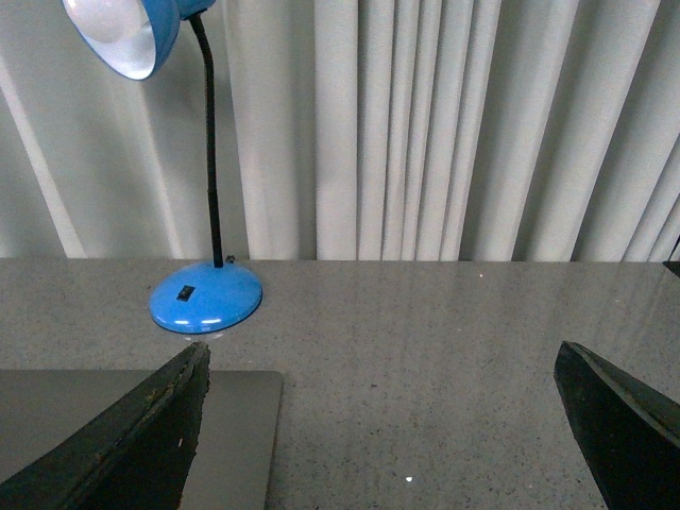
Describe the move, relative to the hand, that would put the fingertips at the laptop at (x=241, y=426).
Left by 9.6 centimeters, then down by 24.5 centimeters, then forward by 17.3 centimeters
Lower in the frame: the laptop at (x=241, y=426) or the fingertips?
The laptop at (x=241, y=426)
